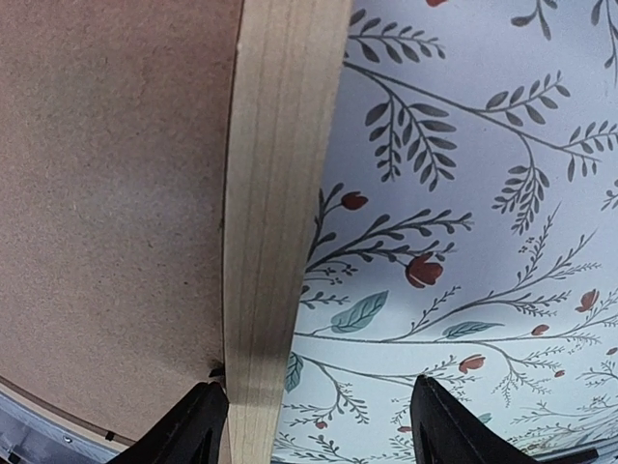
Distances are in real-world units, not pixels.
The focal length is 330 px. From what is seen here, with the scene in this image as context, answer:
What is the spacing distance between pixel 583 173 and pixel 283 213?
93 millimetres

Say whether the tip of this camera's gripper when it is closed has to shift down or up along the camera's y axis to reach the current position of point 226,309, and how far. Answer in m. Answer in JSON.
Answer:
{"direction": "up", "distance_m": 0.033}

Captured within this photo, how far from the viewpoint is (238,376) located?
89 millimetres

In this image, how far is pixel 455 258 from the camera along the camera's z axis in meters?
0.095

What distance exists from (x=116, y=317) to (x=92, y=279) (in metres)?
0.015

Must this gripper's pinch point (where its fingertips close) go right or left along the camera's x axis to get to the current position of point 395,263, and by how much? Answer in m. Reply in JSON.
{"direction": "right", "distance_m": 0.024}

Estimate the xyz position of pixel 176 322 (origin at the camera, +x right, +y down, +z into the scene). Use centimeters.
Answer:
(-3.9, 2.6, 8.7)

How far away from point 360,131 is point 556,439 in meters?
0.260

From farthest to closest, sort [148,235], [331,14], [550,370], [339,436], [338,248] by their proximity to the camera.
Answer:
[339,436], [550,370], [338,248], [148,235], [331,14]

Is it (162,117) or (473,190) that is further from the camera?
(473,190)

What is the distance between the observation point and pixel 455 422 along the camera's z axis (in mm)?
64

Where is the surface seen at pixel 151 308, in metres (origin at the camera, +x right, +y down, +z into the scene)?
(-0.046, 0.022, 0.085)

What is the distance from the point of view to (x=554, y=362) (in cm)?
11.8

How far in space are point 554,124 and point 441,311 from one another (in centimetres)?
7.1

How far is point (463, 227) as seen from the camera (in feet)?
0.293

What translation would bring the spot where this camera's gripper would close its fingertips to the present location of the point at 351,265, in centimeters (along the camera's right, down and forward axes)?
(1.1, -4.2, 0.5)

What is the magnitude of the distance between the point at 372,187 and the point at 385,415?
0.371ft

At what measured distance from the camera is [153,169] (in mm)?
66

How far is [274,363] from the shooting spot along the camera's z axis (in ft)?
0.277

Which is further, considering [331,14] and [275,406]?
[275,406]

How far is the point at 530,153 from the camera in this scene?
0.253 feet

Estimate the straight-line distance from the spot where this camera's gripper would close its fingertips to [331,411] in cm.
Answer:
5.4

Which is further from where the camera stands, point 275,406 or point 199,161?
point 275,406

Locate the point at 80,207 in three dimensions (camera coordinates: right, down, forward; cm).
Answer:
(-6.0, -0.6, 7.2)

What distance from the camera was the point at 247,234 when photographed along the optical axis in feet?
0.216

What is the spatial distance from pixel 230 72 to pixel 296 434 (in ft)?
0.546

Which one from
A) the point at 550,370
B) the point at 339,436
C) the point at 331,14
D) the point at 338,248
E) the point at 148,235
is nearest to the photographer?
the point at 331,14
